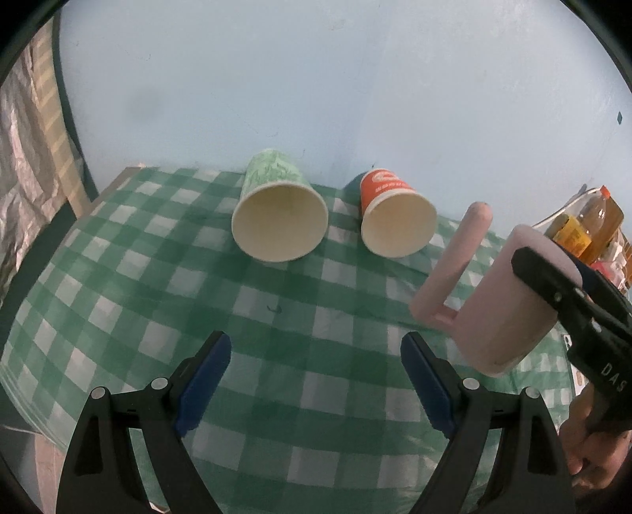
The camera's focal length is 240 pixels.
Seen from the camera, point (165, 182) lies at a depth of 28.8 cm.
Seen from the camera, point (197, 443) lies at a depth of 12.2 cm.
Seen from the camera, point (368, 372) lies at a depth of 18.5 cm.
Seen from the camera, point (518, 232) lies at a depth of 10.9 cm.
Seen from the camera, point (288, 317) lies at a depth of 20.4 cm.
